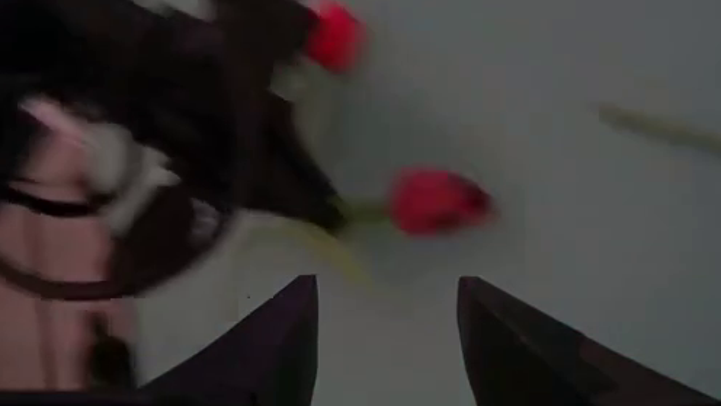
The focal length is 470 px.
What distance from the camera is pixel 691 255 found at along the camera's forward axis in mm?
206

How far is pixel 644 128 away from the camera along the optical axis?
22.8 cm

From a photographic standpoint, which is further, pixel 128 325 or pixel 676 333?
pixel 128 325

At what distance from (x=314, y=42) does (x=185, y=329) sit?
0.249 meters

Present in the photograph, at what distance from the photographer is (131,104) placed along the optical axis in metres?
0.209

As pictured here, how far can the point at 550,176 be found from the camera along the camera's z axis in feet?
0.812

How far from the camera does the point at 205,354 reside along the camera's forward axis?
6.6cm

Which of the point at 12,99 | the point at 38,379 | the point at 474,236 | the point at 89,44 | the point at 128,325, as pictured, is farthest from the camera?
the point at 38,379

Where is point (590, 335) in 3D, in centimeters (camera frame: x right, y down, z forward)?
(10.6, 6.1, 21.9)

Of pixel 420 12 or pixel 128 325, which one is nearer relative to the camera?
pixel 420 12

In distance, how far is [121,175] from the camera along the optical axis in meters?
0.497

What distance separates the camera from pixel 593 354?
0.228 ft

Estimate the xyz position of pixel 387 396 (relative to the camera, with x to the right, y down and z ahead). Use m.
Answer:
(0.015, 0.111, 0.268)

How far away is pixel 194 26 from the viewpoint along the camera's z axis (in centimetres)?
20.4

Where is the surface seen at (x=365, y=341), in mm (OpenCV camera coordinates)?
(3, 84, 285)

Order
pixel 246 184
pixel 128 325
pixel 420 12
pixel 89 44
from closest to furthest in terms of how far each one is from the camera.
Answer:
pixel 89 44 → pixel 246 184 → pixel 420 12 → pixel 128 325

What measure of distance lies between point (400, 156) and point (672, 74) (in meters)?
0.147

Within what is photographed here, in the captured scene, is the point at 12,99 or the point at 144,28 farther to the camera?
the point at 144,28

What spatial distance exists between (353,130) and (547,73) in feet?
0.421

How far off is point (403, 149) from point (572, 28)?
0.115 meters

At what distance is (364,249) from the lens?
0.302 meters

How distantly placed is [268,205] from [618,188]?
177 millimetres

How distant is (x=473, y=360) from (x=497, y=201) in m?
0.175
